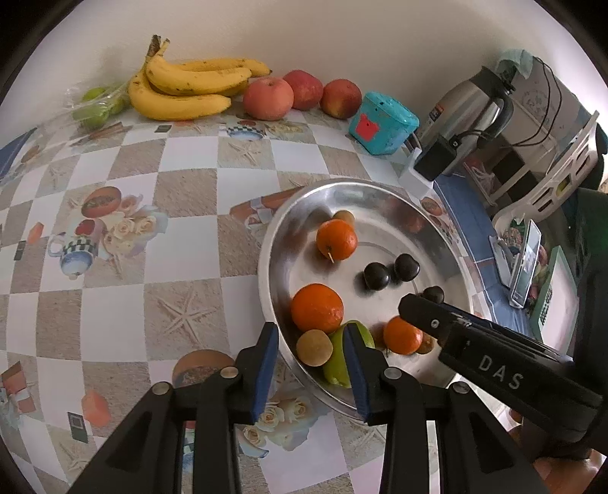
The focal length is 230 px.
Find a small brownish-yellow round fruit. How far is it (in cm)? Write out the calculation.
Pixel: (313, 347)
Edge pixels: (301, 361), (327, 335)
Size in pixels = √((327 − 301)² + (361 − 335)²) = 37 px
Actual size ≈ 2.3 cm
Distance = focal length × actual size ÷ size in pixels = 230 × 2.3 ÷ 37 = 14.3 cm
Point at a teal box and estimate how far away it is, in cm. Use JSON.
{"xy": [383, 122], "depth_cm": 27.7}
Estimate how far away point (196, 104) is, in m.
0.22
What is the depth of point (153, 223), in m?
0.17
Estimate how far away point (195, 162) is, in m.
0.21
